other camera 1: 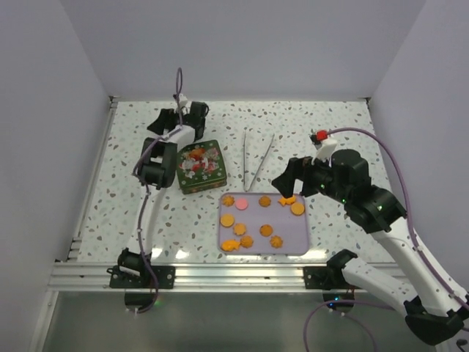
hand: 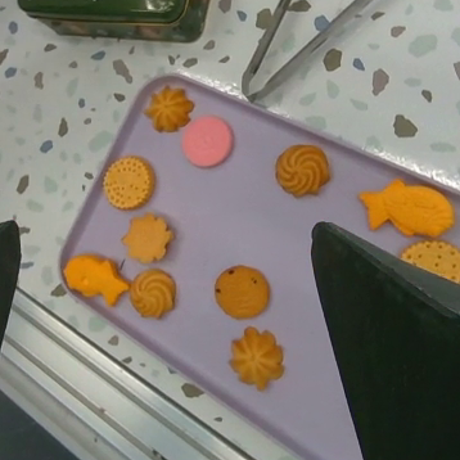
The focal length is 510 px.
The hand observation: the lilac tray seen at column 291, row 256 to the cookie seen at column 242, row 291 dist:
47 mm
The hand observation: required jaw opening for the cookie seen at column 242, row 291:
43 mm
